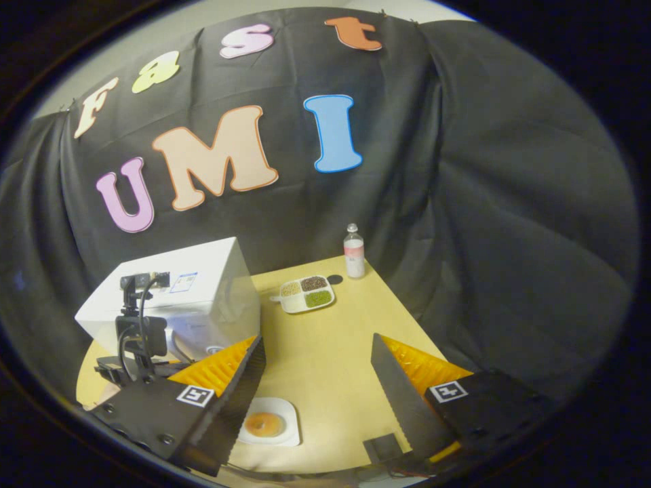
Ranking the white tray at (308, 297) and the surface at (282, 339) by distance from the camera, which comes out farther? The white tray at (308, 297)
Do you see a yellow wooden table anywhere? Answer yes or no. Yes
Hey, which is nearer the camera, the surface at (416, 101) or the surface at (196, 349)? The surface at (196, 349)
